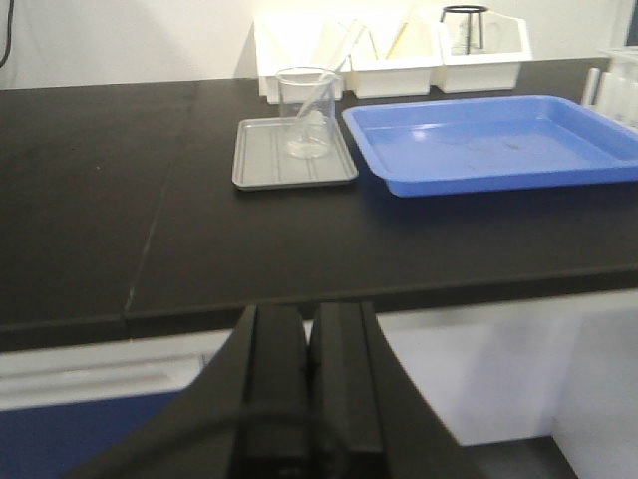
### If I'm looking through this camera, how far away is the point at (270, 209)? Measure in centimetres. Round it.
52 cm

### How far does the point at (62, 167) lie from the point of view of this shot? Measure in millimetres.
633 mm

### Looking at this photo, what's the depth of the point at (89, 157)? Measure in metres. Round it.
0.66 m

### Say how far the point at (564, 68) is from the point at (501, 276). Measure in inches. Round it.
31 in

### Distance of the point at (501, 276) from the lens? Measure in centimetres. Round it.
41 cm

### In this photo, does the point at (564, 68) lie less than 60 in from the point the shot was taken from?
Yes

